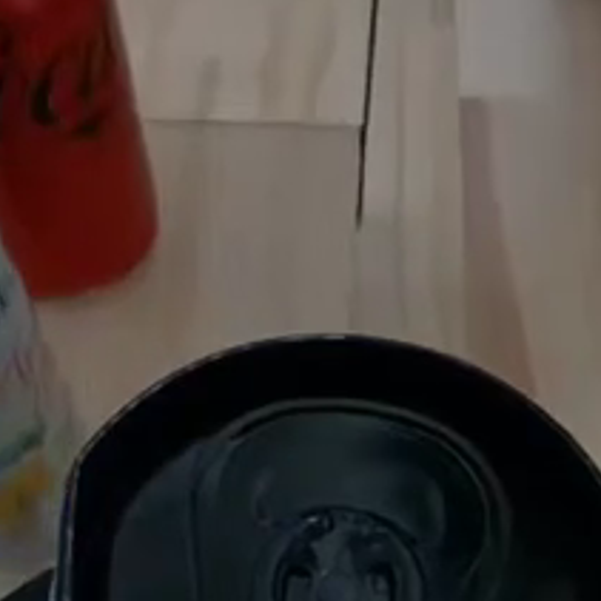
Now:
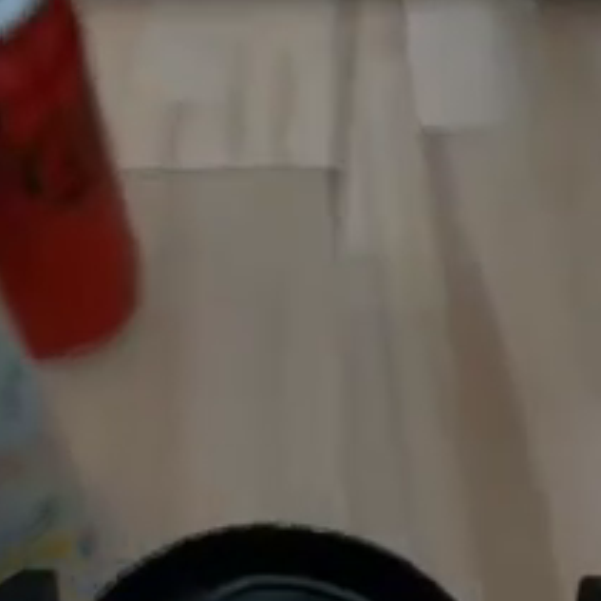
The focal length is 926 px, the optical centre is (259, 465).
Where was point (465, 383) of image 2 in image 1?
[477, 354]
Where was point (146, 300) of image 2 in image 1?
[158, 249]
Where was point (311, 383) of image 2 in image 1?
hidden
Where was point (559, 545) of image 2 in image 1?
hidden
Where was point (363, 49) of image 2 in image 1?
[402, 12]
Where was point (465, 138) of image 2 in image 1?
[505, 107]
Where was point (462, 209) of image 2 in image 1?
[491, 180]
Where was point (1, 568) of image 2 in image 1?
out of view
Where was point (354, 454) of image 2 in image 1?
hidden
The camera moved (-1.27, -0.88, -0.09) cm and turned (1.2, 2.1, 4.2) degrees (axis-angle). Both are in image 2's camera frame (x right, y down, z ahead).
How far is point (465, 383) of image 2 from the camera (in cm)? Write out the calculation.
In image 1: (477, 354)
Lens distortion: small
With the camera's turn undone = (477, 354) rotated by (-1.2, -2.1, -4.2) degrees = (433, 360)
Shift in x = 433 - 465 = -32 px
Pixels from centre = 433 - 259 = 174 px
Depth = (focal length * move right - pixels from centre * move ahead) / shift = (926 * (-1.27) - 174 * (-0.09)) / (-32) = (-1176.02 - (-15.66)) / (-32) = -1160.36 / (-32) = 36.3 cm
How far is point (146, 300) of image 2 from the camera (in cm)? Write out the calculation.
In image 1: (158, 249)
Lens distortion: small
With the camera's turn undone = (158, 249) rotated by (-1.2, -2.1, -4.2) degrees = (109, 278)
Shift in x = 109 - 146 = -37 px
Pixels from centre = 109 - 259 = -150 px
Depth = (focal length * move right - pixels from centre * move ahead) / shift = (926 * (-1.27) - (-150) * (-0.09)) / (-37) = (-1176.02 - 13.5) / (-37) = -1189.52 / (-37) = 32.1 cm
